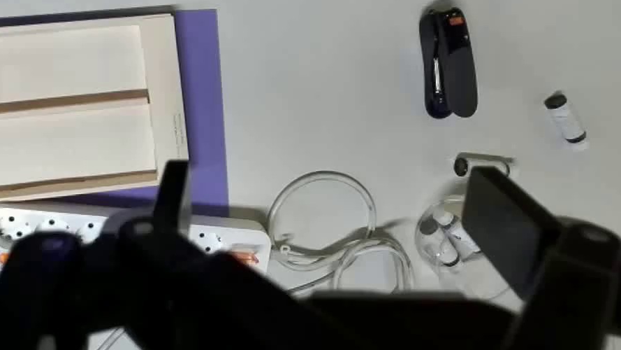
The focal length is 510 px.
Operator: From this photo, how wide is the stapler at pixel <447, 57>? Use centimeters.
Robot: 5.6
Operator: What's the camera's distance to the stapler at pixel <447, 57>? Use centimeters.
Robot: 58.0
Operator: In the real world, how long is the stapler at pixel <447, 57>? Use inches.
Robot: 4.6
